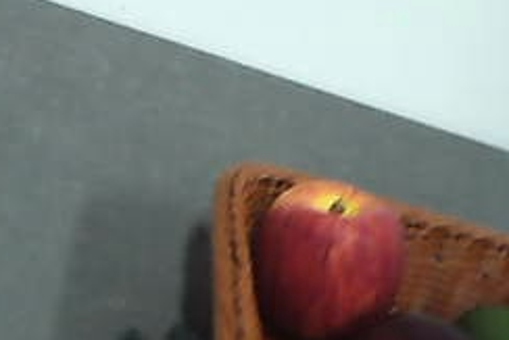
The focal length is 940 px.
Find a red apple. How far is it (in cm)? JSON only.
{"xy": [330, 257], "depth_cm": 41.5}
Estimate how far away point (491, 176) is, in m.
0.74
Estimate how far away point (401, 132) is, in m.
0.76
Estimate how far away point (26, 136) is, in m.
0.56
